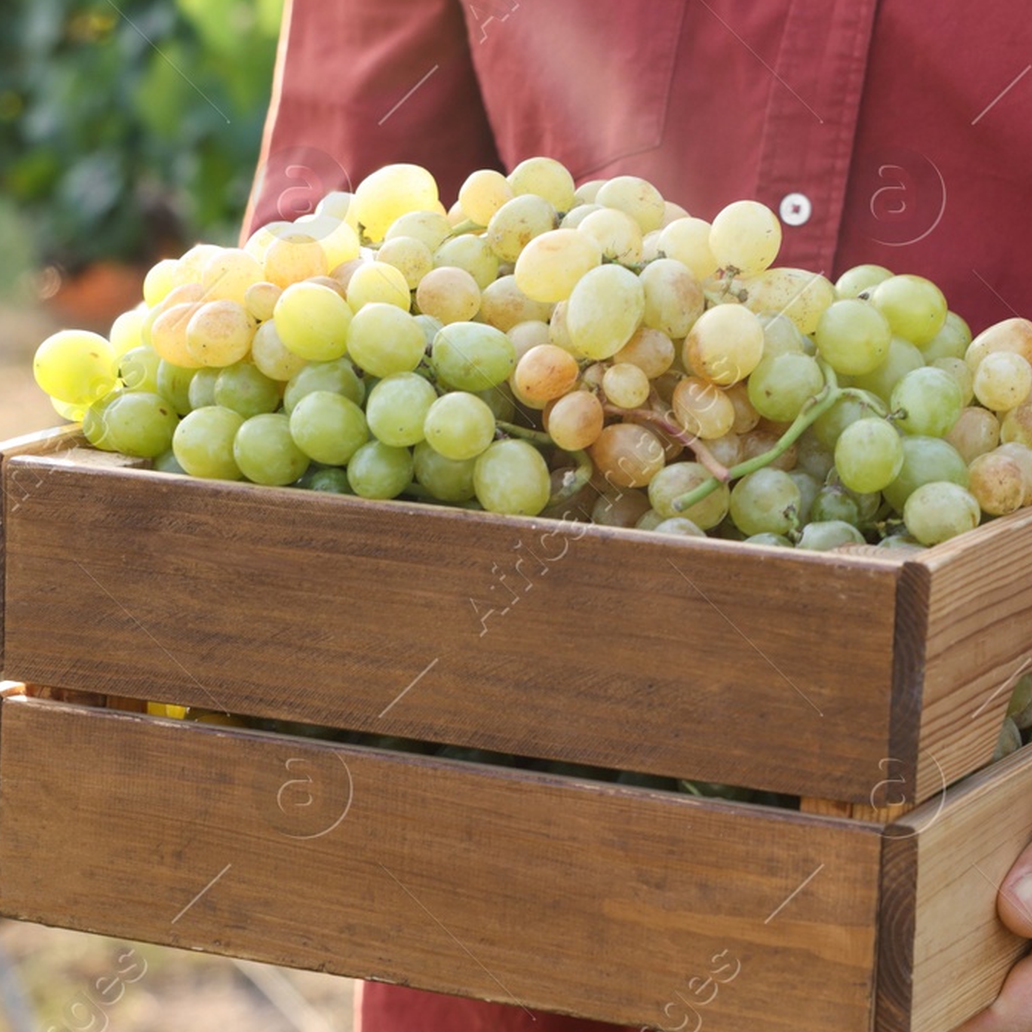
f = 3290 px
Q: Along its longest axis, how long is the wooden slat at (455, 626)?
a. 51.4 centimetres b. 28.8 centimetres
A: b. 28.8 centimetres
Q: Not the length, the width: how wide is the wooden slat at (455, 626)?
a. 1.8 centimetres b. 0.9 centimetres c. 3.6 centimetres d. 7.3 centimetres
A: d. 7.3 centimetres
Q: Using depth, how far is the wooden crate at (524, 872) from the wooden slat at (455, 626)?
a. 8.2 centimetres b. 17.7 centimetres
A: a. 8.2 centimetres
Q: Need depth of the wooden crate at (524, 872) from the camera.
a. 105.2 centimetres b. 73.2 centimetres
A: a. 105.2 centimetres
